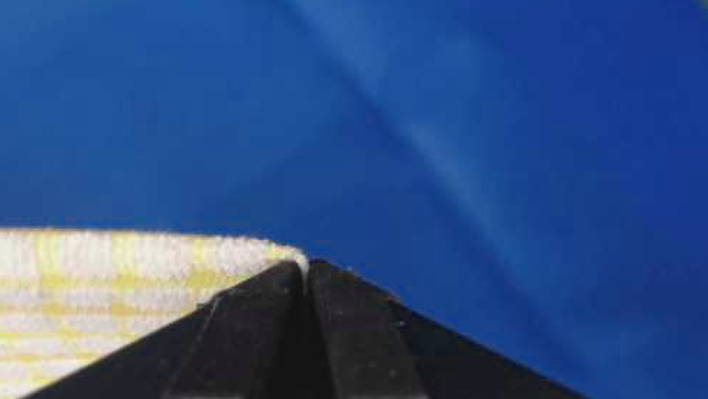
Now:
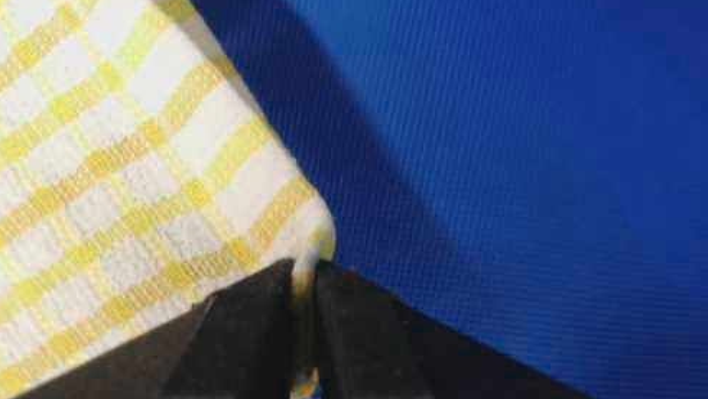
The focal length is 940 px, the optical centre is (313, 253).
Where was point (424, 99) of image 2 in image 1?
[507, 132]
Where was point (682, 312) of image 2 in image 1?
[667, 251]
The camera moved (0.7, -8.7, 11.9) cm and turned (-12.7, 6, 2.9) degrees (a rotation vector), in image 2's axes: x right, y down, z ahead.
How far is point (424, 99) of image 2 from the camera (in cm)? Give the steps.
Match in image 1: (507, 132)
Lens distortion: small
Without the rotation = (507, 132) rotated by (12.7, -6, -2.9) degrees = (402, -94)
Disparity in y = -94 - 99 = -193 px
Pixels from centre = -94 - 253 = -347 px
Depth = (focal length * move down - pixels from centre * move ahead) / disparity = (940 * (-8.7) - (-347) * 11.9) / (-193) = (-8178 - (-4129.3)) / (-193) = -4048.7 / (-193) = 21.0 cm
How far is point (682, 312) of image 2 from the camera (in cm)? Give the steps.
Match in image 1: (667, 251)
Lens distortion: small
Without the rotation = (667, 251) rotated by (12.7, -6, -2.9) degrees = (560, 27)
Disparity in y = 27 - 312 = -285 px
Pixels from centre = 27 - 253 = -226 px
Depth = (focal length * move down - pixels from centre * move ahead) / disparity = (940 * (-8.7) - (-226) * 11.9) / (-285) = (-8178 - (-2689.4)) / (-285) = -5488.6 / (-285) = 19.3 cm
